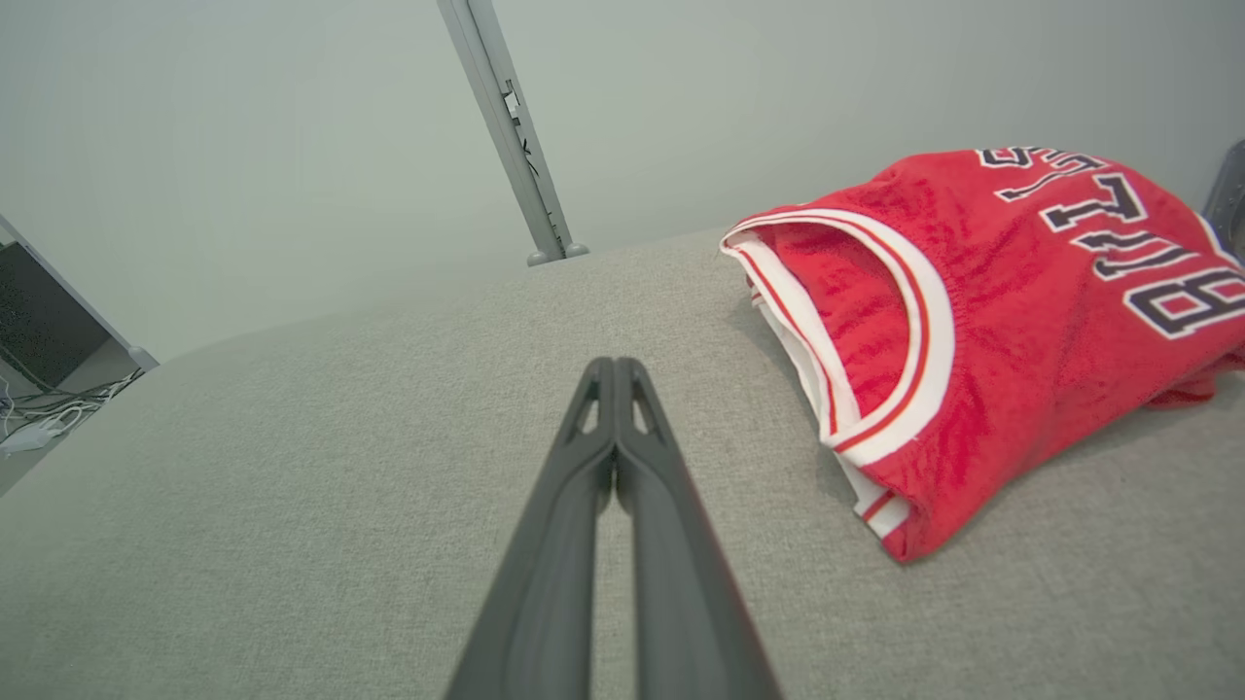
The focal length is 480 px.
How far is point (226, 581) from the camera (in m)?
0.27
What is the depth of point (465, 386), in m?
0.34
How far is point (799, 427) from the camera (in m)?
0.24
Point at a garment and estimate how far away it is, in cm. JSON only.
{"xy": [1000, 293], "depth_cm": 20.9}
